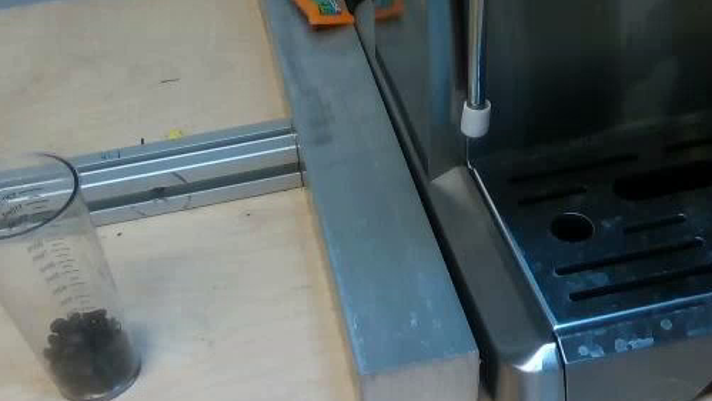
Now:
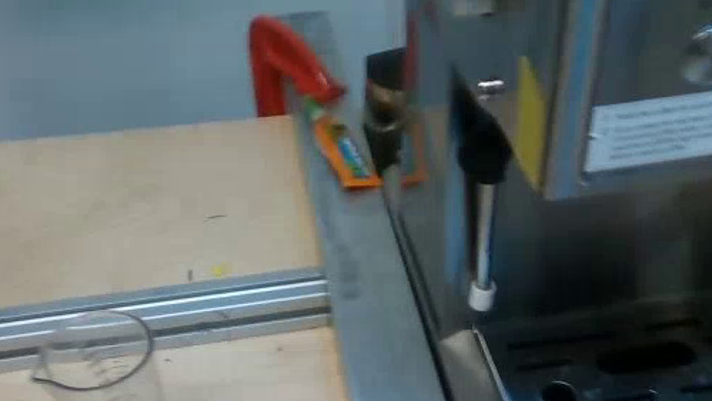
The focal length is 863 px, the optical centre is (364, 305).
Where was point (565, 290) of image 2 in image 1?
[572, 109]
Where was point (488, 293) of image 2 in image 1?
[483, 113]
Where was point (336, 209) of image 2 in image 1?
[302, 50]
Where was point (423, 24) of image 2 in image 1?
out of view
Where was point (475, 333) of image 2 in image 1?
[470, 168]
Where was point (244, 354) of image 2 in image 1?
[207, 223]
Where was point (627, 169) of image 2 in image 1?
out of view
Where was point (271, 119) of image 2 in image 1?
out of view
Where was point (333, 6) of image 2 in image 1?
out of view
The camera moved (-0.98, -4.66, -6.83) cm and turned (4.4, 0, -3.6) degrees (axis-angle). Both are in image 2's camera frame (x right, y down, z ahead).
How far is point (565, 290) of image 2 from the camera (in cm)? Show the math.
Same point in image 1: (572, 109)
Lens distortion: small
Corrected for the turn = (572, 109) rotated by (-4.4, 0, 3.6) degrees = (579, 191)
Shift in y = 191 - 290 = -99 px
Pixels from centre = 191 - 305 = -114 px
Depth = (focal length · move down - pixels from centre · move ahead) / shift = (863 · (-4.66) - (-114) · (-6.83)) / (-99) = (-4021.58 - 778.62) / (-99) = -4800.2 / (-99) = 48.5 cm
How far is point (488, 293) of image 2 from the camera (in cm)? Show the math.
Same point in image 1: (483, 113)
Lens distortion: small
Corrected for the turn = (483, 113) rotated by (-4.4, 0, 3.6) degrees = (491, 189)
Shift in y = 189 - 293 = -104 px
Pixels from centre = 189 - 305 = -116 px
Depth = (focal length · move down - pixels from centre · move ahead) / shift = (863 · (-4.66) - (-116) · (-6.83)) / (-104) = (-4021.58 - 792.28) / (-104) = -4813.86 / (-104) = 46.3 cm
